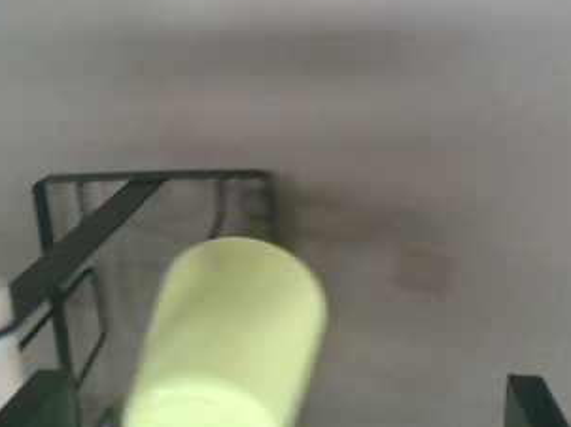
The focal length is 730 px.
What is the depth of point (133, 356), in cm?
42.8
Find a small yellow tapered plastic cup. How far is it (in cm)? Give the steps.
Location: (241, 308)
Edge pixels: (145, 345), (302, 391)
Apparent span = √((302 - 145)² + (391 - 345)²) = 164 px
True span ≈ 6.3 cm
Depth = focal length × true span / apparent span = 730 × 6.3 / 164 = 28.0 cm
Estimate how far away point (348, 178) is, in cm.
39.5
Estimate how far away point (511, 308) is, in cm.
40.4
